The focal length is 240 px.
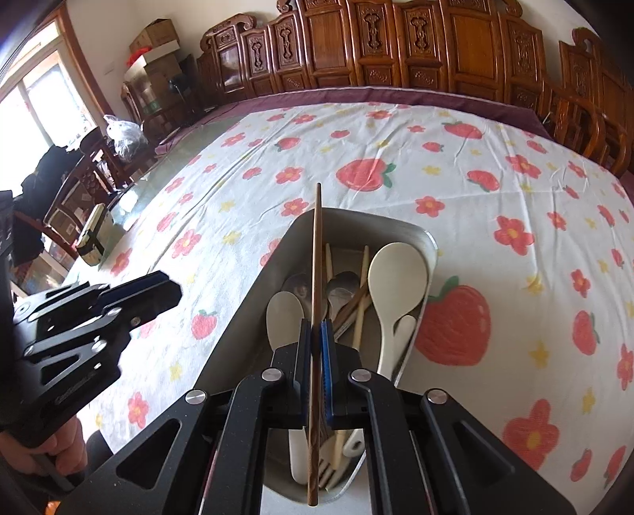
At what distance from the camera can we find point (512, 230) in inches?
8.22

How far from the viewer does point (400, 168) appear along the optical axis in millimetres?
306

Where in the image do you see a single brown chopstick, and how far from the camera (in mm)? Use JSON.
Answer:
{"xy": [316, 254], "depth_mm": 149}

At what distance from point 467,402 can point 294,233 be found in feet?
0.66

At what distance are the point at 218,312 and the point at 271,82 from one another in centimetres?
143.4

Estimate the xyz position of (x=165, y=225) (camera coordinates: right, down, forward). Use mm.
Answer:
(-270, -75, 374)

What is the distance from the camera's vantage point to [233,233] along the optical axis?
0.31 meters

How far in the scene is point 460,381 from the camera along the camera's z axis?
15.1cm

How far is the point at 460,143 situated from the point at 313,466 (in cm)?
45.3

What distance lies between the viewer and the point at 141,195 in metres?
0.52

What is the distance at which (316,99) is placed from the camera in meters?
0.89

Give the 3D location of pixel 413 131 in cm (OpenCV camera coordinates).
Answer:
(17.3, -24.1, 36.1)

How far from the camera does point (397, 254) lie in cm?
18.9

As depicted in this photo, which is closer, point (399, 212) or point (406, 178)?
point (399, 212)

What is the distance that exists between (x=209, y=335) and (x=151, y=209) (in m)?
0.38

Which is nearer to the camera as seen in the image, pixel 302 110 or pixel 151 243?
pixel 151 243

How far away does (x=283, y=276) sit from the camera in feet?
0.70

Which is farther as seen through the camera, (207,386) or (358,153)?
(358,153)
